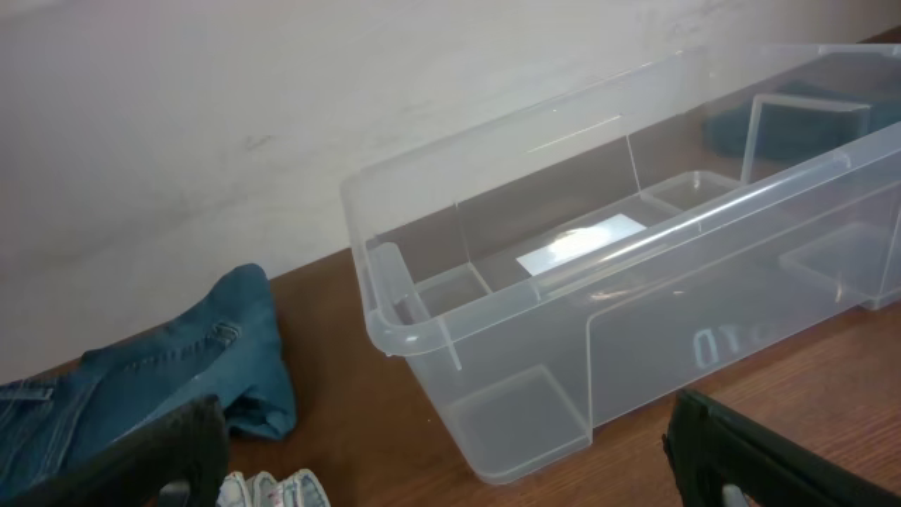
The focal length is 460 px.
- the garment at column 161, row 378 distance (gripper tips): 42 cm.
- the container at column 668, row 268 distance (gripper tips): 19 cm.
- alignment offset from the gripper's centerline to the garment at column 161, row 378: Left 27 cm / down 21 cm.
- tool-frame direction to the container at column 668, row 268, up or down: Down.
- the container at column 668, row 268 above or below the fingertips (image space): Above.
